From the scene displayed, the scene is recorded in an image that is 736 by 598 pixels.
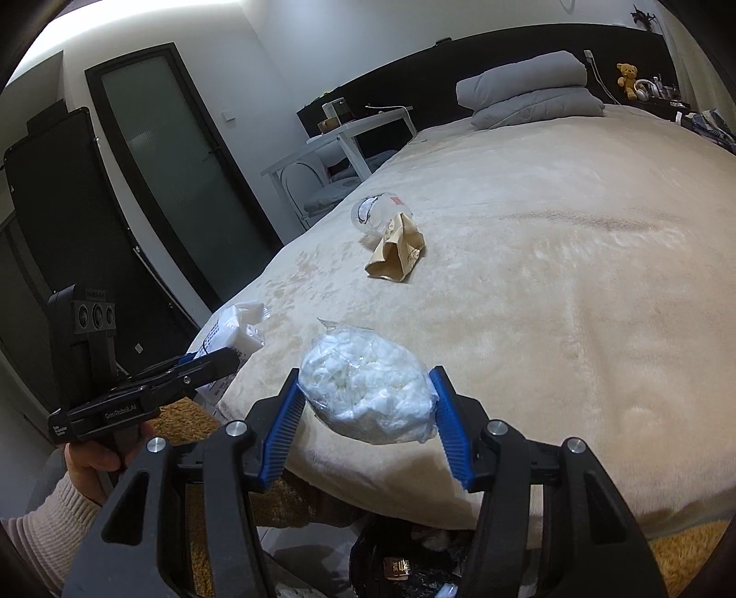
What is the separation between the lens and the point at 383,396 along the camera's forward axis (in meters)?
0.093

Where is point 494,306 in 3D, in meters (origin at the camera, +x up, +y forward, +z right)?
(0.000, 0.239, 0.119)

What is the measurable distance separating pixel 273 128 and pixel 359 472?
7.515 ft

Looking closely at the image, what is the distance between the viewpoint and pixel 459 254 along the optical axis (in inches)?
12.76

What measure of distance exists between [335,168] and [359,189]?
1268mm

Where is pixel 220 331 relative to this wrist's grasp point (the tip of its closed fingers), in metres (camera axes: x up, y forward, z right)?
(0.018, 0.054, -0.104)

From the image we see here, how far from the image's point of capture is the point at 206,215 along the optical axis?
1436 mm

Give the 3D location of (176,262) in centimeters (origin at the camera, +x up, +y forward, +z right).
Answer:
(23.4, 128.7, -102.9)

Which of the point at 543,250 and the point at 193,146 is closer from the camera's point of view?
the point at 543,250

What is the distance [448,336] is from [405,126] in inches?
78.05

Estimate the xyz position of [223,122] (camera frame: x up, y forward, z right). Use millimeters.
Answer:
(1231, 1429, -949)

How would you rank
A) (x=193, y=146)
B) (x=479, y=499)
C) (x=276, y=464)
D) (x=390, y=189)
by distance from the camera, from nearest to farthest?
1. (x=276, y=464)
2. (x=479, y=499)
3. (x=390, y=189)
4. (x=193, y=146)

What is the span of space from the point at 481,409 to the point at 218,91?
224.2cm

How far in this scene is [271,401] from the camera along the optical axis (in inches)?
3.65

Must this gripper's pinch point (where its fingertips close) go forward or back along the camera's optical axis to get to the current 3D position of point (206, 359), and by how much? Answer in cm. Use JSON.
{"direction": "forward", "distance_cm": 3.4}

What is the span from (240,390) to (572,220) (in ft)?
1.500

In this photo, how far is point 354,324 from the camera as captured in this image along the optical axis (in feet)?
1.004

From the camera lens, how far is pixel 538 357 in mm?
183

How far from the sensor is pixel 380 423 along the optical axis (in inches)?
3.66

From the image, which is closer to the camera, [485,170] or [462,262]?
[462,262]

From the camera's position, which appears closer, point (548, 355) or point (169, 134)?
point (548, 355)

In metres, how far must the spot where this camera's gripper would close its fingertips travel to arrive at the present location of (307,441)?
0.144

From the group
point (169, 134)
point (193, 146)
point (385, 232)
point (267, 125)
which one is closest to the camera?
point (385, 232)

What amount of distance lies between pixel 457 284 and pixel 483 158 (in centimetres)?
52.5

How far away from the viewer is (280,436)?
0.080m

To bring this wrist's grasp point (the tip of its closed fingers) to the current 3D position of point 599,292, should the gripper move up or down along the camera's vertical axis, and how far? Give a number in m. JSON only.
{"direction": "up", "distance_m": 0.048}

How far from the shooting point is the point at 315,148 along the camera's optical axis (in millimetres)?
1128
